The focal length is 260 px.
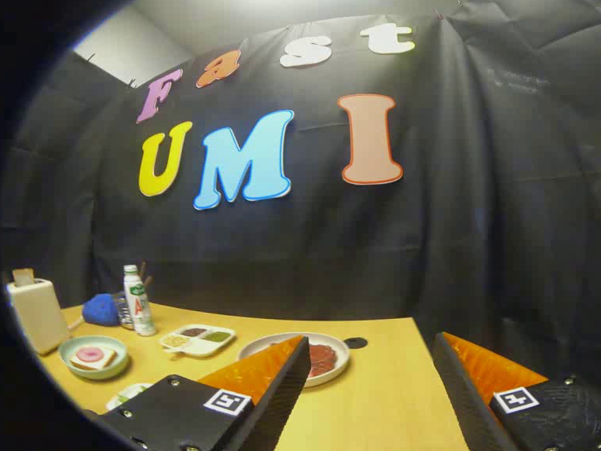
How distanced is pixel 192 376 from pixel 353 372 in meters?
0.294

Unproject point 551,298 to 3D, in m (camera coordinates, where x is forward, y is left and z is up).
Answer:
(0.330, -0.518, -0.183)

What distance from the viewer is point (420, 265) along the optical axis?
0.572 meters

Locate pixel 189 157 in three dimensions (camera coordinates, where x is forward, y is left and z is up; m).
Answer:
(0.832, 0.412, 0.270)

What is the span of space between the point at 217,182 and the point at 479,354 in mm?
791

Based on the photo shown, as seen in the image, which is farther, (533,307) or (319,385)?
(533,307)

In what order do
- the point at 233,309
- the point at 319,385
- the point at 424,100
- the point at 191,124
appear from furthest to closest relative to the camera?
the point at 191,124 > the point at 233,309 > the point at 424,100 > the point at 319,385

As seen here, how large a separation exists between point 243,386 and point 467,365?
10.1cm

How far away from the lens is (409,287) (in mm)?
577

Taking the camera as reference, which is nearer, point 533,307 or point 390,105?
point 533,307

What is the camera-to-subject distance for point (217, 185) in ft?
2.497

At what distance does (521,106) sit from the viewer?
39.6 centimetres

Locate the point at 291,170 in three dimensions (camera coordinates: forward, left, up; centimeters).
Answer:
(67.9, 3.1, 16.8)

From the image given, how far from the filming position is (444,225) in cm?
53.6

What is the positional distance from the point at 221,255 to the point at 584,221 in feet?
3.153

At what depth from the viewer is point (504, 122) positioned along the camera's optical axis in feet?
1.395

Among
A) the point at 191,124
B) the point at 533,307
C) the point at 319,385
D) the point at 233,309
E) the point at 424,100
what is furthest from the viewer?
the point at 191,124

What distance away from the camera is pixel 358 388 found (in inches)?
11.48

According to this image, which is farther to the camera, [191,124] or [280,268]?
[191,124]

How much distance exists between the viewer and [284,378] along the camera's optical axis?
0.096 meters

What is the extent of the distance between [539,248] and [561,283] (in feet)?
0.359

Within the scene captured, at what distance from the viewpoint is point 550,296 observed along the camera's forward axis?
0.332 meters

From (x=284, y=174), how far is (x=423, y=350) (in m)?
0.578
